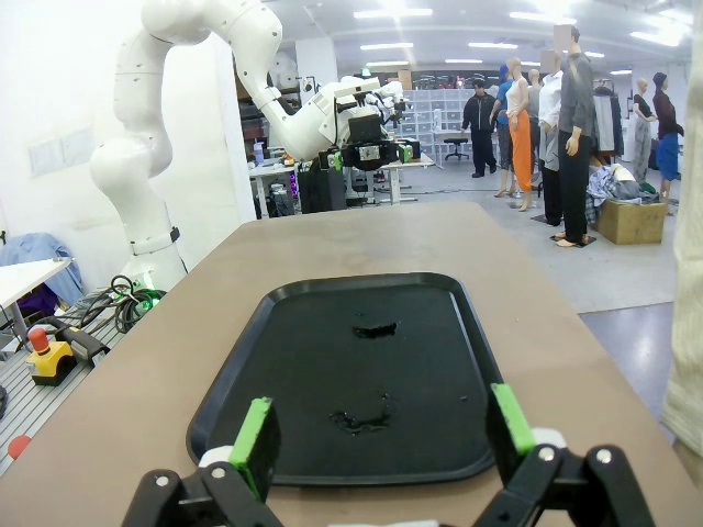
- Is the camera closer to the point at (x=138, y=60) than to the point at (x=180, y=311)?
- No
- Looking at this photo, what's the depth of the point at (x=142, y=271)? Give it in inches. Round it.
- It's 32 inches away.
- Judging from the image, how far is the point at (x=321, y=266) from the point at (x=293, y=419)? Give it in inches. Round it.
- approx 13 inches
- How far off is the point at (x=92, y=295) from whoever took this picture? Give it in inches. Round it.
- Somewhere near 37 inches.
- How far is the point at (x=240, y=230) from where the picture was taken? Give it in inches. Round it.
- Somewhere near 37 inches.
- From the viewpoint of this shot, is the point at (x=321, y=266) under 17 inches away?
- No
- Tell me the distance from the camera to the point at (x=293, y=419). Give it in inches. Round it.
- Maybe 12 inches.
